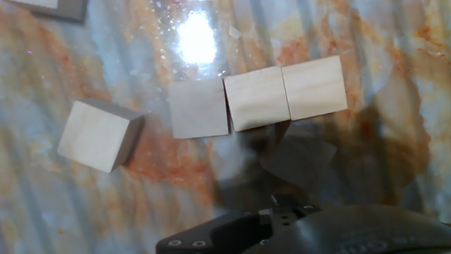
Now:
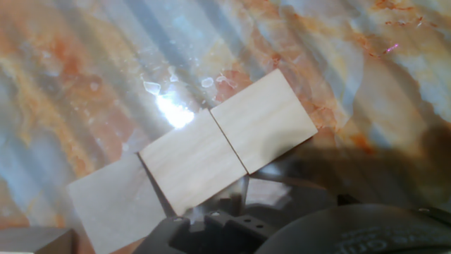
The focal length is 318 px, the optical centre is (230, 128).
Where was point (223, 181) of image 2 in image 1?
[272, 119]
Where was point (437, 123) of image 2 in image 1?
[421, 133]
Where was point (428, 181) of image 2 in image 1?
[398, 170]
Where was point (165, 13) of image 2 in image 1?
out of view
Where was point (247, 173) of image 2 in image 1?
[290, 119]
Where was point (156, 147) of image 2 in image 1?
[236, 80]
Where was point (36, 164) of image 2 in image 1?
[130, 58]
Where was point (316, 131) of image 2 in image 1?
[346, 108]
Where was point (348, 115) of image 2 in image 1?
[365, 105]
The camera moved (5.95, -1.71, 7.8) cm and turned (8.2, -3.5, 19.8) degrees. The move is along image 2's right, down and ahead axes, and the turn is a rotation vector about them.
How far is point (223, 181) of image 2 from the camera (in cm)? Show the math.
Same point in image 1: (272, 119)
Lens distortion: small
With the camera's turn undone = (272, 119) rotated by (-8.2, 3.5, -19.8) degrees = (294, 147)
Parallax in x = 294 - 223 = 71 px
Pixels from centre = 294 - 230 = 64 px
Depth = (focal length * move right - pixels from centre * move ahead) / parallax = (318 * 5.95 - 64 * 7.8) / 71 = (1892.1 - 499.2) / 71 = 1392.9 / 71 = 19.6 cm
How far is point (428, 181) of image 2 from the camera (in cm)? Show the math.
Same point in image 1: (398, 170)
Lens distortion: small
With the camera's turn undone = (398, 170) rotated by (-8.2, 3.5, -19.8) degrees = (439, 152)
Parallax in y = 152 - 181 = -29 px
Pixels from centre = 152 - 128 = 24 px
Depth = (focal length * move down - pixels from centre * move ahead) / parallax = (318 * (-1.71) - 24 * 7.8) / (-29) = (-543.78 - 187.2) / (-29) = -730.98 / (-29) = 25.2 cm
